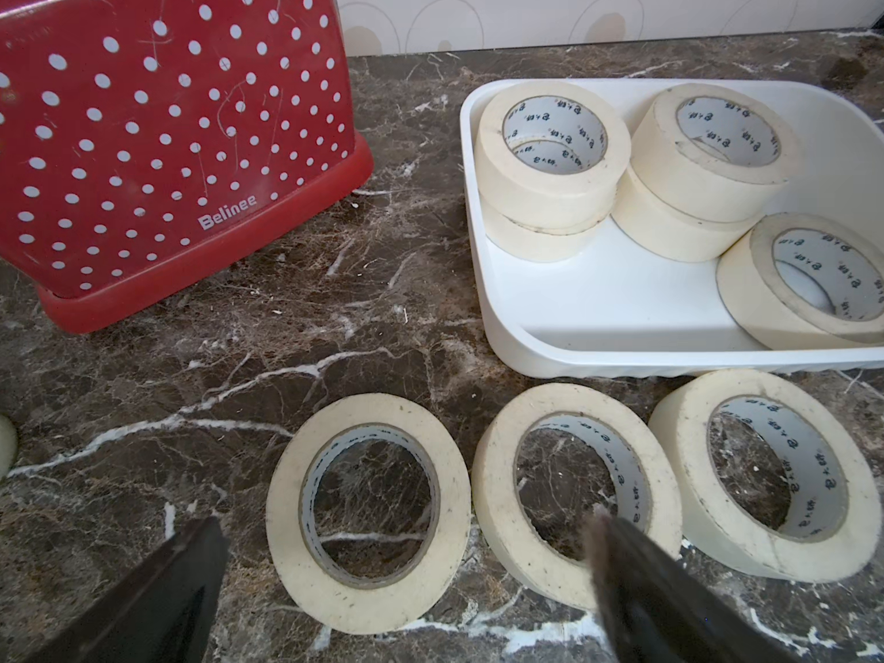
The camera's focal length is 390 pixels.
the roll at x=359, y=606 vertical displacement from gripper boresight, wrist camera - down: 124 mm
L/R offset from the gripper to the shallow white glossy storage box at x=616, y=311 - right: 173 mm
approach-axis distance from the fingertips to the roll at x=359, y=606 - 52 mm
